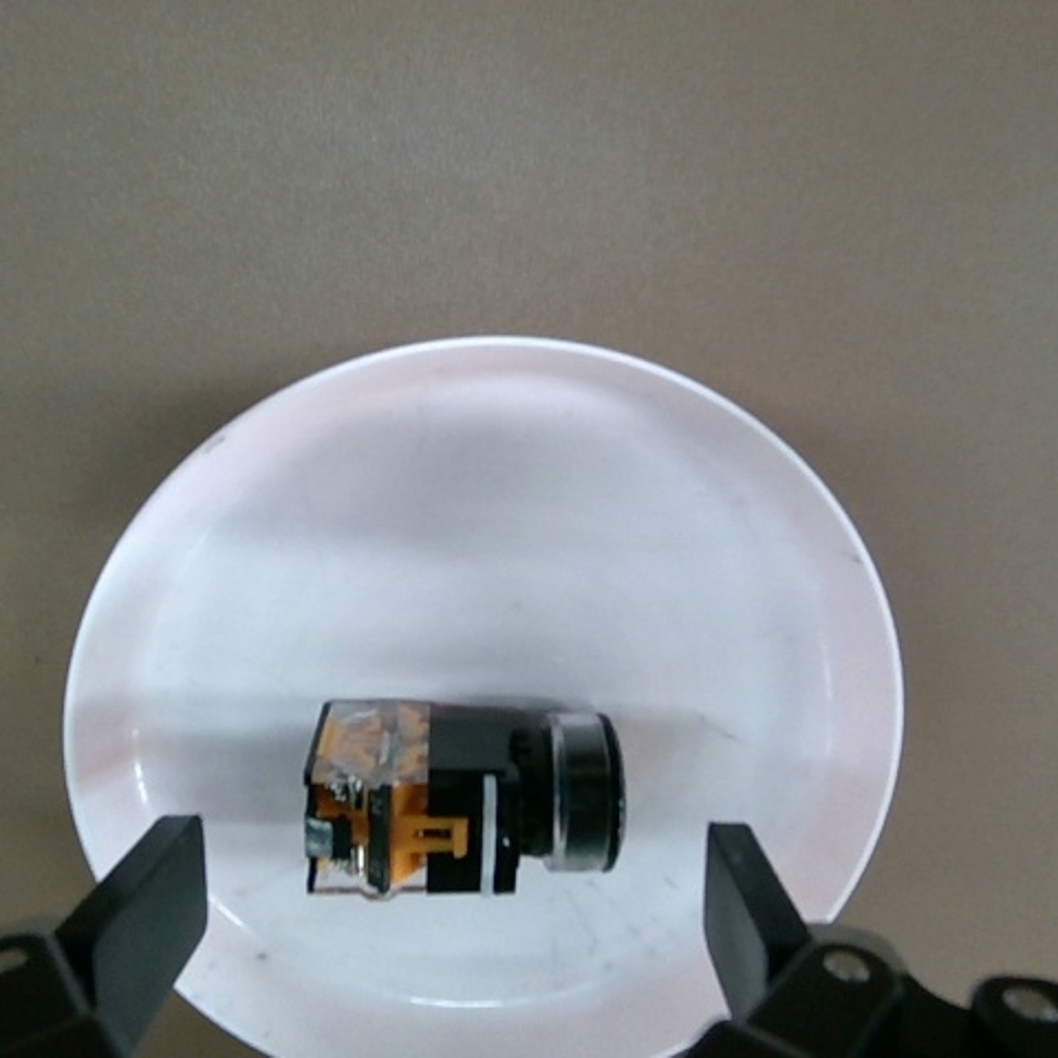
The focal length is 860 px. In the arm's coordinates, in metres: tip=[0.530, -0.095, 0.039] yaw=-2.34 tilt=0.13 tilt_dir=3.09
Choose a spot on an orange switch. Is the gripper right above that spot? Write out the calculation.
Orange switch: at (461, 799)
Going straight down, the gripper lands at: (461, 813)
Gap right in the image ~ 0.000 m
Gap up in the image ~ 0.003 m
Image right, in the arm's axes = (cos(yaw), sin(yaw)) = (cos(-2.34), sin(-2.34)) = (-0.696, -0.718)
Image up, in the arm's axes = (-sin(yaw), cos(yaw)) = (0.718, -0.696)
Move = gap right * image right + gap up * image up = 0.000 * (-0.696, -0.718) + 0.003 * (0.718, -0.696) = (0.002, -0.002) m
Target = tip + move = (0.530, -0.095) + (0.002, -0.002) = (0.532, -0.097) m
Distance to move = sqrt(0.002**2 + (-0.002)**2) = 0.003 m
Lined up (within 0.02 m)? 0.003 < 0.02, so yes
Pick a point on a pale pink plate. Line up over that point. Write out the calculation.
Pale pink plate: at (470, 488)
Going straight down, the gripper lands at: (461, 813)
Gap right in the image ~ 0.005 m
Gap up in the image ~ 0.063 m
Image right, in the arm's axes = (cos(yaw), sin(yaw)) = (cos(-2.34), sin(-2.34)) = (-0.696, -0.718)
Image up, in the arm's axes = (-sin(yaw), cos(yaw)) = (0.718, -0.696)
Move = gap right * image right + gap up * image up = 0.005 * (-0.696, -0.718) + 0.063 * (0.718, -0.696) = (0.042, -0.047) m
Target = tip + move = (0.530, -0.095) + (0.042, -0.047) = (0.572, -0.142) m
Distance to move = sqrt(0.042**2 + (-0.047)**2) = 0.063 m
Lined up before moving (within 0.02 m)? 0.063 >= 0.02, so no
